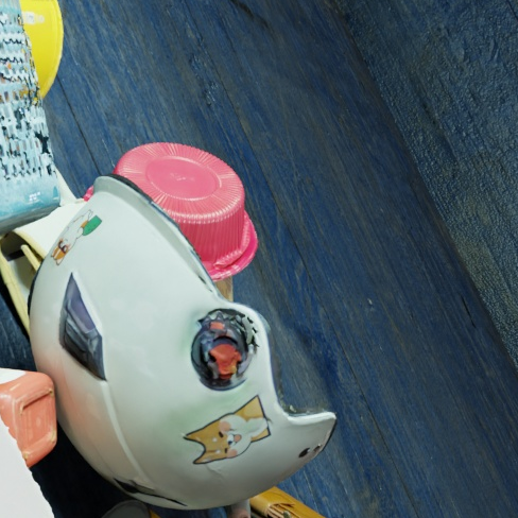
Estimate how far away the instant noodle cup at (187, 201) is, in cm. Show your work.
Edges: (137, 146), (246, 266)
True size: about 16.9 cm
Apparent size = sqrt((246 - 137)^2 + (266 - 146)^2) = 162 px
Focal length: about 970 px
Distance from the camera = focal length * true size / apparent size = 970 * 16.9 / 162 = 101.2 cm
